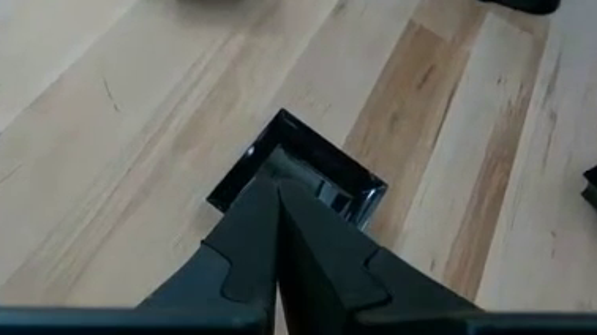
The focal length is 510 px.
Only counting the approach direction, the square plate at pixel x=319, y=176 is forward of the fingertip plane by 12.5 cm.
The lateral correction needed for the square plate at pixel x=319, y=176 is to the right.
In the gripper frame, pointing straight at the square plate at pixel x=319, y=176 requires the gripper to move down.
